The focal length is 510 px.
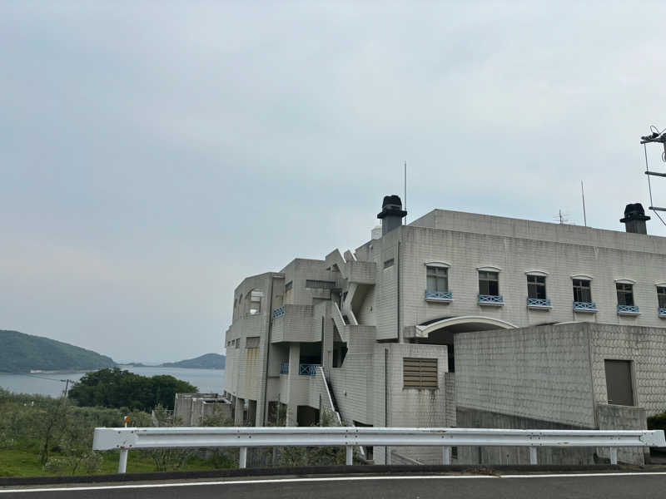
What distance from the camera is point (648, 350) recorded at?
15656 mm

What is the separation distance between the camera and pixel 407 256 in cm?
2880

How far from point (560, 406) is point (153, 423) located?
2324 centimetres

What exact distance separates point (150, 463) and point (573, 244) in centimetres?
3291

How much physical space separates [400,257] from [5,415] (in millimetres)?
36339

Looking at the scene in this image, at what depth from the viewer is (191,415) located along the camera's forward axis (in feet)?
152

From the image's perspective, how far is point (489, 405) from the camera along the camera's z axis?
65.0 ft

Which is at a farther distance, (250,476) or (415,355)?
(415,355)

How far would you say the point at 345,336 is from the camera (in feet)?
97.1

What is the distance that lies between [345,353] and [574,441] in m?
28.3

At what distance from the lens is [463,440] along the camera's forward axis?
9.48m

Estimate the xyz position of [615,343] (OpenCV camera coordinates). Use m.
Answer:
(8.68, 2.88, 15.56)

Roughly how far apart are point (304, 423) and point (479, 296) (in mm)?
16920

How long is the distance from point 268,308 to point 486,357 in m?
21.9

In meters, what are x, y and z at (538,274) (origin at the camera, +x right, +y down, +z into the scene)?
(12.59, 1.56, 31.09)

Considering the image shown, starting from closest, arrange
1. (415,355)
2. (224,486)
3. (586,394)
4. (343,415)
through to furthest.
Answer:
1. (224,486)
2. (586,394)
3. (415,355)
4. (343,415)

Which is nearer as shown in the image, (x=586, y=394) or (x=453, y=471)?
(x=453, y=471)

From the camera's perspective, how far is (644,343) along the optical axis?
15680 mm

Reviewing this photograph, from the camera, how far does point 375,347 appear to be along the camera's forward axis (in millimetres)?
25031

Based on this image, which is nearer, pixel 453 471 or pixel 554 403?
pixel 453 471

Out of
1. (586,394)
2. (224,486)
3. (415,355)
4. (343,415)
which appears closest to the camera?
(224,486)

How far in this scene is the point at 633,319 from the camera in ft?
107

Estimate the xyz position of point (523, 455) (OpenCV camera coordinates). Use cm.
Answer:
(607, 657, 1617)
